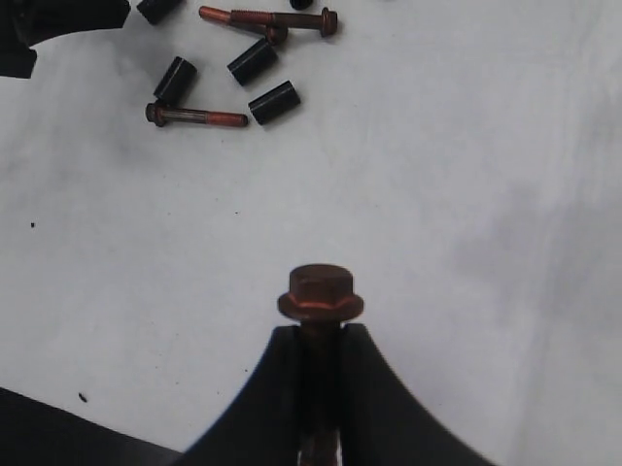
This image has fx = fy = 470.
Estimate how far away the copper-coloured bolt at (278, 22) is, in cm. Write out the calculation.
Real size ≈ 8.1 cm
Edges: (232, 22), (337, 22)
Size in pixels = 337 - 232 = 105 px
Depth = focal length * real size / size in pixels = 470 * 8.1 / 105 = 36.3 cm
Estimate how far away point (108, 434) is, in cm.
32.7
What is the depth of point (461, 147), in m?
0.32
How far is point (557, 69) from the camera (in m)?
0.32
